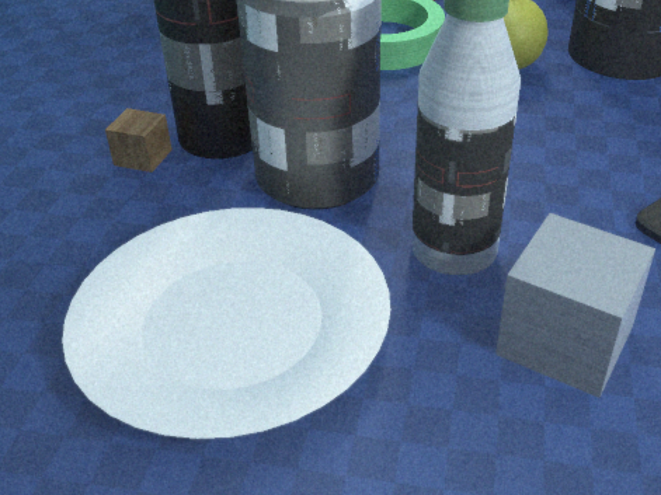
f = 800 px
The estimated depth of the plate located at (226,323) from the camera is 0.415 meters.
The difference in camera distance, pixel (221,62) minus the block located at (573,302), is 0.142 meters.
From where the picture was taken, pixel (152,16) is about 0.706 meters away.
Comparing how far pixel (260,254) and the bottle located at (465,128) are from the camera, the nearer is the bottle located at (465,128).
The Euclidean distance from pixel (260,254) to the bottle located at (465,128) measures 0.140 meters.
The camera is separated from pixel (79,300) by 0.417 meters.
